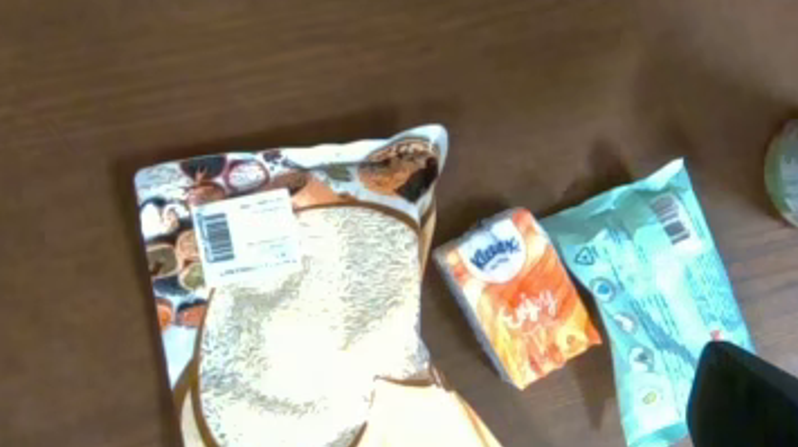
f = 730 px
Query: The barcode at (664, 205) stays where it is. Does the printed white label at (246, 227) need to be moved left or right to reach it?
A) right
B) left
Result: A) right
Query: Is the width of the printed white label greater than 0.03 metres?
A) No
B) Yes
Result: B) Yes
